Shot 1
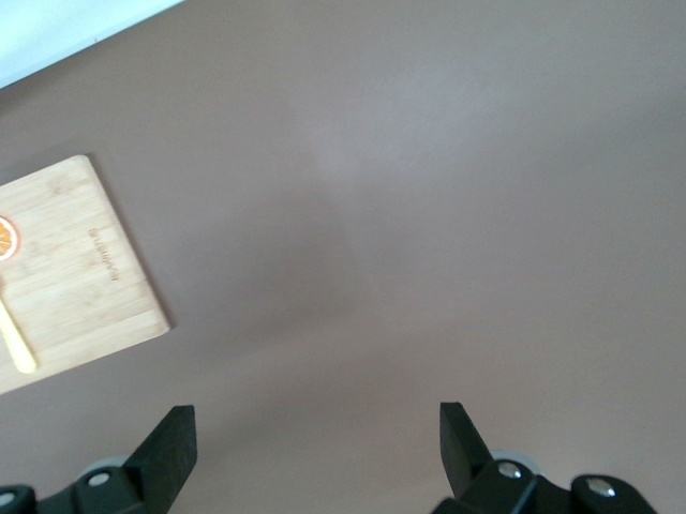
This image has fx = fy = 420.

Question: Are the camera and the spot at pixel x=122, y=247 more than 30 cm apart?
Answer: yes

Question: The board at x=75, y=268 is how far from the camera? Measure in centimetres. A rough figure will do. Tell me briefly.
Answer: 51 cm.

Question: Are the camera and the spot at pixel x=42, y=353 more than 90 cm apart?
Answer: no

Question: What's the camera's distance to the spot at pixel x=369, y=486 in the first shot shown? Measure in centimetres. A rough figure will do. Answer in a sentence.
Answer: I'd say 59 cm.

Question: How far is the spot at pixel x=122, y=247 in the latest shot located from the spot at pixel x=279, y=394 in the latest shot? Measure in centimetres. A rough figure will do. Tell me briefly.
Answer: Somewhere around 28 cm.

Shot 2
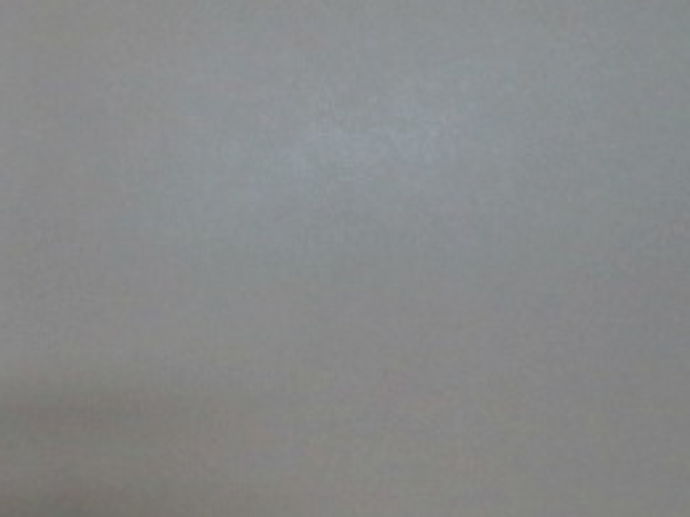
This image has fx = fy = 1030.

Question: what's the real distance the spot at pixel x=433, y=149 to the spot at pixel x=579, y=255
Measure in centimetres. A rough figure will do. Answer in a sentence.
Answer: It's about 11 cm.

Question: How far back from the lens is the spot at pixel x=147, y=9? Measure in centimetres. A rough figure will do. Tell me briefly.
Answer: 62 cm or so.

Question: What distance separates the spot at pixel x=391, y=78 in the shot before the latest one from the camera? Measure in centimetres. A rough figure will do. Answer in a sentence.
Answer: I'd estimate 47 cm.

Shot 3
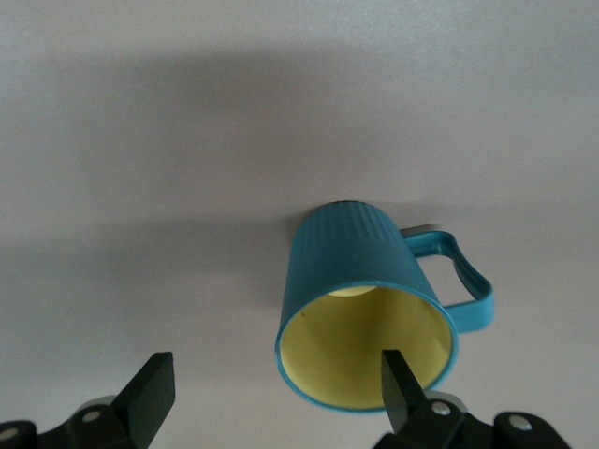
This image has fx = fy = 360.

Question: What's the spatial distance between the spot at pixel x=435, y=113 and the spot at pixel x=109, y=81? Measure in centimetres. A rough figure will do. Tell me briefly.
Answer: Somewhere around 19 cm.

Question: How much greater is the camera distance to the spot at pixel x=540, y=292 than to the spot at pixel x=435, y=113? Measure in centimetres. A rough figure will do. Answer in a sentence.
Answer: The spot at pixel x=540, y=292 is farther by 5 cm.

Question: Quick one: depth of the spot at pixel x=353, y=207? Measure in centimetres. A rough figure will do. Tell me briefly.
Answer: Estimated at 22 cm.

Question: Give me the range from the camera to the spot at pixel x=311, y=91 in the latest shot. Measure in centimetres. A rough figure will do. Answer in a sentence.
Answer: It's about 20 cm away.

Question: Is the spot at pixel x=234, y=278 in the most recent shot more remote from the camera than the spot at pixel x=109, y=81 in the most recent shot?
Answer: yes

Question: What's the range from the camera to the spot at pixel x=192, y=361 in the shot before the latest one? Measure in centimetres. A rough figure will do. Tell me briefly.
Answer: Looks like 63 cm.

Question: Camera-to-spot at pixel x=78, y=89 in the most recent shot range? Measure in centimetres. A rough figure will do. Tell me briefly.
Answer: About 20 cm from the camera.

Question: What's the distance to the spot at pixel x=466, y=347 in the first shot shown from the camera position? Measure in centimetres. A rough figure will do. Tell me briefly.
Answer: 54 cm.

